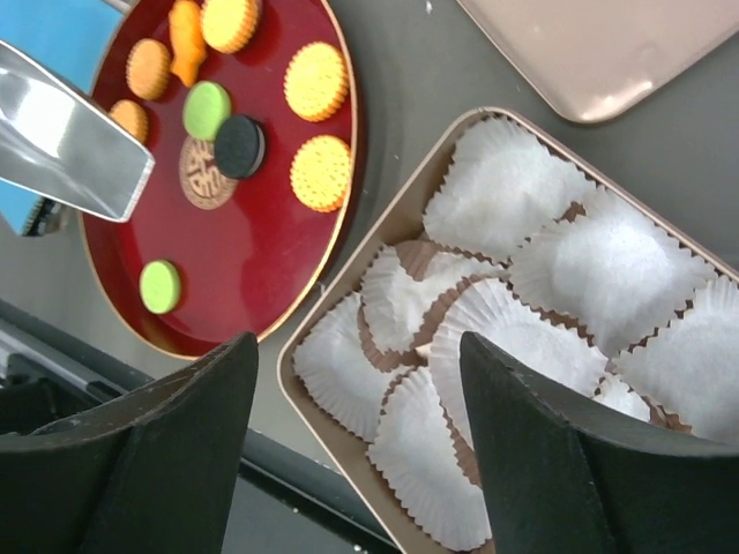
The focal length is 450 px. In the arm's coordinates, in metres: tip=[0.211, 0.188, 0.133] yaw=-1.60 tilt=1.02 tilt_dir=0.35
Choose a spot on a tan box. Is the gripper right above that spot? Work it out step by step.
Tan box: at (398, 224)
Spot straight below the gripper: (460, 327)
Error right in the picture: about -0.027 m
Error up in the picture: about 0.053 m
Picture right, in the arm's axes = (cos(yaw), sin(yaw)) = (cos(-1.60), sin(-1.60)) = (-0.029, -1.000)
Picture up, in the arm's axes = (-sin(yaw), cos(yaw)) = (1.000, -0.029)
Move = error right * picture right + error up * picture up = -0.027 * (-0.029, -1.000) + 0.053 * (1.000, -0.029) = (0.054, 0.025) m
New position = tip + move = (0.211, 0.188) + (0.054, 0.025) = (0.265, 0.213) m
Length of the move = sqrt(0.054^2 + 0.025^2) = 0.060 m
Lined up (within 0.02 m)? 0.060 >= 0.02, so no
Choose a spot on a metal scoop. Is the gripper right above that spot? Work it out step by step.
Metal scoop: at (65, 152)
Spot straight below the gripper: (460, 327)
Error right in the picture: about -0.229 m
Error up in the picture: about 0.104 m
Picture right, in the arm's axes = (cos(yaw), sin(yaw)) = (cos(-1.60), sin(-1.60)) = (-0.029, -1.000)
Picture up, in the arm's axes = (-sin(yaw), cos(yaw)) = (1.000, -0.029)
Move = error right * picture right + error up * picture up = -0.229 * (-0.029, -1.000) + 0.104 * (1.000, -0.029) = (0.111, 0.226) m
New position = tip + move = (0.211, 0.188) + (0.111, 0.226) = (0.322, 0.414) m
Length of the move = sqrt(0.111^2 + 0.226^2) = 0.252 m
Lined up (within 0.02 m)? 0.252 >= 0.02, so no
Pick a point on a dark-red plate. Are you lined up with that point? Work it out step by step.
Dark-red plate: at (249, 256)
Spot straight below the gripper: (460, 327)
Error right in the picture: about -0.164 m
Error up in the picture: about 0.045 m
Picture right, in the arm's axes = (cos(yaw), sin(yaw)) = (cos(-1.60), sin(-1.60)) = (-0.029, -1.000)
Picture up, in the arm's axes = (-sin(yaw), cos(yaw)) = (1.000, -0.029)
Move = error right * picture right + error up * picture up = -0.164 * (-0.029, -1.000) + 0.045 * (1.000, -0.029) = (0.050, 0.163) m
New position = tip + move = (0.211, 0.188) + (0.050, 0.163) = (0.261, 0.351) m
Length of the move = sqrt(0.050^2 + 0.163^2) = 0.170 m
Lined up (within 0.02 m)? 0.170 >= 0.02, so no
